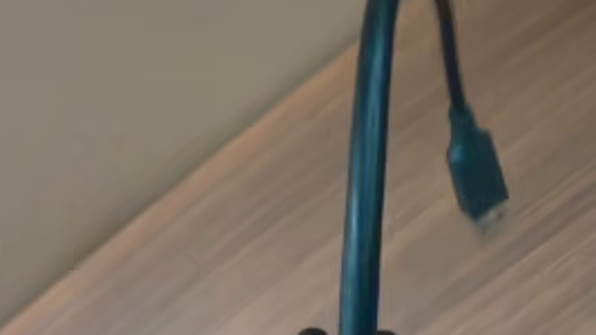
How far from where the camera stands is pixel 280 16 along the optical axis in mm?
549

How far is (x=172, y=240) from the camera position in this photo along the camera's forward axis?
598mm

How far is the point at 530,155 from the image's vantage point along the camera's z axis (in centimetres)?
46.1

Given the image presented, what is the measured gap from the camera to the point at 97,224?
2.062 ft

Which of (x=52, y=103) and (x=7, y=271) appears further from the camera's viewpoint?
(x=7, y=271)

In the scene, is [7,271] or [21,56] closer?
[21,56]

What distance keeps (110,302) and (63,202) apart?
0.089 meters

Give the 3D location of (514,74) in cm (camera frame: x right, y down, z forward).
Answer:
(15.1, -6.4, 49.1)

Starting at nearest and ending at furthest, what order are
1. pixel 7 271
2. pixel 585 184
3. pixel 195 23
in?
1. pixel 585 184
2. pixel 195 23
3. pixel 7 271

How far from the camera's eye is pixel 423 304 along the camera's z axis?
1.506 ft

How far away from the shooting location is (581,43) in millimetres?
473

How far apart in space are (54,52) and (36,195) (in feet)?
0.442

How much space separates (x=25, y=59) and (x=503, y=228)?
33.3 cm

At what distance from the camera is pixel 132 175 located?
60.5 centimetres

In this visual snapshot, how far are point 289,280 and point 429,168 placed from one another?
0.127m

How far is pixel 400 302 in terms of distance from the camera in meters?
0.468

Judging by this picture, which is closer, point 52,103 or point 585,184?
point 585,184

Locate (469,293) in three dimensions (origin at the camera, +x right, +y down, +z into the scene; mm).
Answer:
(106, 77, 445)

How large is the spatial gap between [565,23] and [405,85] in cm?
12.4

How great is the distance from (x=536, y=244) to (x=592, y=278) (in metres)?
0.039

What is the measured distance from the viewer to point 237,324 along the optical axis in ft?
1.734

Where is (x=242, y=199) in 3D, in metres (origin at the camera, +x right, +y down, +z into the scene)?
(-0.042, 0.024, 0.578)

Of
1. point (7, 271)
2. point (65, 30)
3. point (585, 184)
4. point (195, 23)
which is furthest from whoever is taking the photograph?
point (7, 271)
